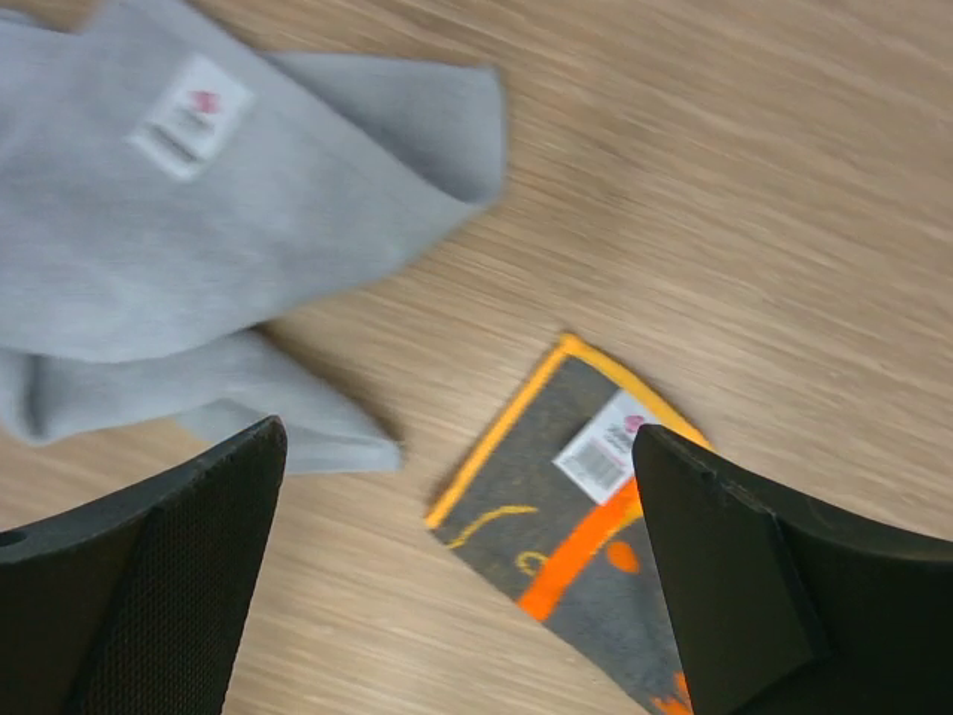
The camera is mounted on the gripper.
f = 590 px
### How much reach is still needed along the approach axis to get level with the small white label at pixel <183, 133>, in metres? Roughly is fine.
Something like 0.16 m.

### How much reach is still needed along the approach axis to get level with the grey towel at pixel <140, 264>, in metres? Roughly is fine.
Something like 0.11 m.

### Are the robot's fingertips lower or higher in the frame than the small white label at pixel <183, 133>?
In the frame, the robot's fingertips appear lower than the small white label at pixel <183, 133>.

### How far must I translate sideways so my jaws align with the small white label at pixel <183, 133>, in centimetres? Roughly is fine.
Maybe 13 cm left.

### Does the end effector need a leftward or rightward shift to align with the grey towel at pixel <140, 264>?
I'm going with left.

